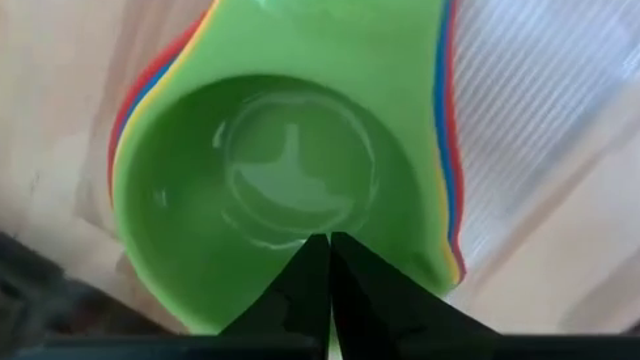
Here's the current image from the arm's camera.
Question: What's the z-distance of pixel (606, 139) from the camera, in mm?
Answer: about 146 mm

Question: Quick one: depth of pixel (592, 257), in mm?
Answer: about 163 mm

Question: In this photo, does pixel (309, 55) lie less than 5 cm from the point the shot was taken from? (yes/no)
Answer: no

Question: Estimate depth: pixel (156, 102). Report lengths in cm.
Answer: about 8.6 cm

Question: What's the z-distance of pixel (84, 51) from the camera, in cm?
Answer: about 15.3 cm

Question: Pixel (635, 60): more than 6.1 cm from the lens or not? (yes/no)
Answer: yes

